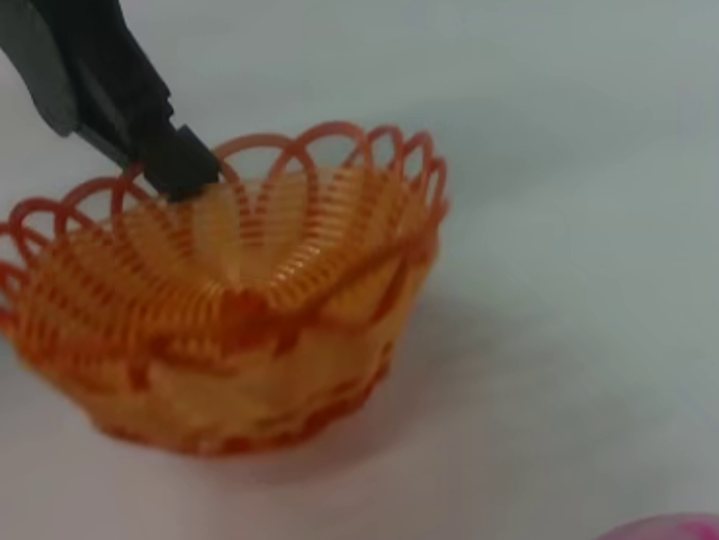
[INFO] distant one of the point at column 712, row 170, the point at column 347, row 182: the point at column 712, row 170
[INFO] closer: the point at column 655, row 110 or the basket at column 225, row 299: the basket at column 225, row 299
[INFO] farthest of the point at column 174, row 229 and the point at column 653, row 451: the point at column 174, row 229
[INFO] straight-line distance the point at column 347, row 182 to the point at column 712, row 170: 16 centimetres
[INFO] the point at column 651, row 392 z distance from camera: 34 centimetres
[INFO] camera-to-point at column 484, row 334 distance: 38 centimetres
